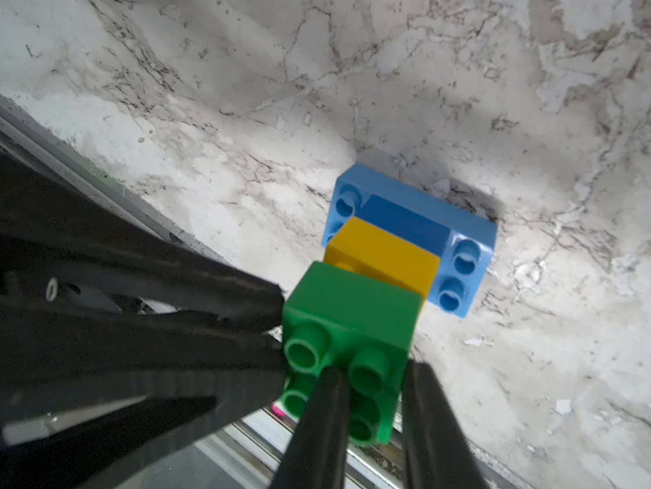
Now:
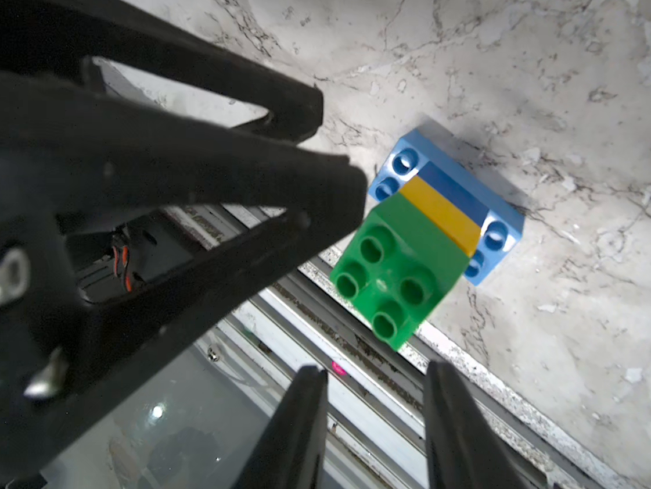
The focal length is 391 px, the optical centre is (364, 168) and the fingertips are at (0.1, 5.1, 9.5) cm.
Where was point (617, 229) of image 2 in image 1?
[532, 260]
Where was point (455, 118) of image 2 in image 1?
[363, 151]
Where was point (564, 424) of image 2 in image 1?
[501, 458]
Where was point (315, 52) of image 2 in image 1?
[217, 86]
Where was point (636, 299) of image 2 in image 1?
[558, 330]
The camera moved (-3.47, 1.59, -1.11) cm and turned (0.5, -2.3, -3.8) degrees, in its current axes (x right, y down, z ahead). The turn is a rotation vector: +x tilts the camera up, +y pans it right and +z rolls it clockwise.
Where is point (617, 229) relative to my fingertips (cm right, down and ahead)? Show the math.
Match in image 1: (532, 260)
Lens distortion: small
Without the rotation = (532, 260) rotated by (-0.5, 2.3, 3.8) degrees = (545, 277)
Shift in x = 545 − 617 = -72 px
Pixels from centre = 545 − 364 = 181 px
Depth = (focal length × move right − pixels from centre × move ahead) ÷ shift = (391 × (-3.47) − 181 × (-1.11)) ÷ (-72) = (-1356.77 − (-200.91)) ÷ (-72) = -1155.86 ÷ (-72) = 16.1 cm
Right of the camera = (x − centre x) × depth ÷ focal length = (617 − 364) × 16.1 ÷ 391 = 10.4 cm
Down from the camera = (y − centre y) × depth ÷ focal length = (229 − 168) × 16.1 ÷ 391 = 2.5 cm
From the fingertips = (right, down, depth) − fingertips = (10.4, 2.5, 16.1) − (0.1, 5.1, 9.5) = (10.3, -2.6, 6.6) cm
Would closing now pinch that exact spot? no
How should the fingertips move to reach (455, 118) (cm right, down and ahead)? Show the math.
Match in image 1: (363, 151)
Lens distortion: small
Without the rotation = (363, 151) rotated by (-0.5, 2.3, 3.8) degrees = (380, 155)
Shift in x = 380 − 455 = -75 px
Pixels from centre = 380 − 364 = 16 px
Depth = (focal length × move right − pixels from centre × move ahead) ÷ shift = (391 × (-3.47) − 16 × (-1.11)) ÷ (-75) = (-1356.77 − (-17.76)) ÷ (-75) = -1339.01 ÷ (-75) = 17.9 cm
Right of the camera ≈ 4.1 cm
Down from the camera ≈ -2.1 cm
From the fingertips = (right, down, depth) − fingertips = (4.1, -2.1, 17.9) − (0.1, 5.1, 9.5) = (4.0, -7.2, 8.4) cm
Would closing now pinch that exact spot? no
